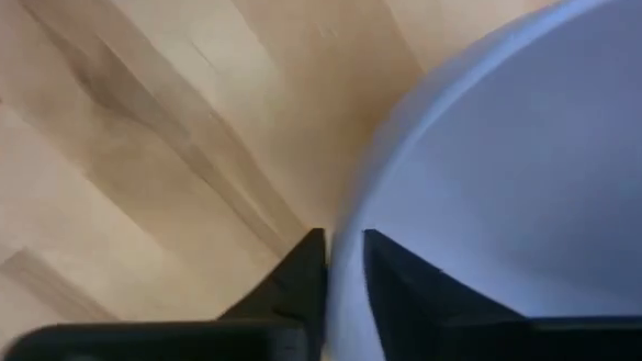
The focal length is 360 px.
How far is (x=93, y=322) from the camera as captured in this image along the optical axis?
16.8 centimetres

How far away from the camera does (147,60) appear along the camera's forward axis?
12.8 cm

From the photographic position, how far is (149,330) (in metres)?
0.034

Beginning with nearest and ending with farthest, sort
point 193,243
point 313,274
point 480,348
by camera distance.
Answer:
point 480,348
point 313,274
point 193,243

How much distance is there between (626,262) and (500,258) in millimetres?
53

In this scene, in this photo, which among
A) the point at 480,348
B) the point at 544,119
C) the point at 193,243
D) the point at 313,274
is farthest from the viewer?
the point at 193,243

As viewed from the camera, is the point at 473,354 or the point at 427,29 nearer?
the point at 473,354

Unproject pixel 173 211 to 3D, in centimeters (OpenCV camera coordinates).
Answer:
(-6.3, 1.3, 15.1)

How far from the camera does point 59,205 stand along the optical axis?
0.476 feet

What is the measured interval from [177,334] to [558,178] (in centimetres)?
15.8

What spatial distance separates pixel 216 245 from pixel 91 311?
70mm

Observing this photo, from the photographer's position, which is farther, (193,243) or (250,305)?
(193,243)

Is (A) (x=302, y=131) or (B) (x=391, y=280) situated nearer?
(B) (x=391, y=280)

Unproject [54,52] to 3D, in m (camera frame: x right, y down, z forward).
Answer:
(-0.094, -0.046, 0.124)

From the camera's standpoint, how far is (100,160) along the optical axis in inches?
5.51

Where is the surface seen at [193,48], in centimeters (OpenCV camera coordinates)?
(-4.6, -4.8, 12.8)

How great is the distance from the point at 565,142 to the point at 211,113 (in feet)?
0.450

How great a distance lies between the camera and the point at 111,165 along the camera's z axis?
0.463 ft

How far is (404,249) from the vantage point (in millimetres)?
89

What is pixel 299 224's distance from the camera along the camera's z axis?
15.9 centimetres

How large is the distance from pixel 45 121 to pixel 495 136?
0.550ft

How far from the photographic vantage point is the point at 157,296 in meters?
0.166
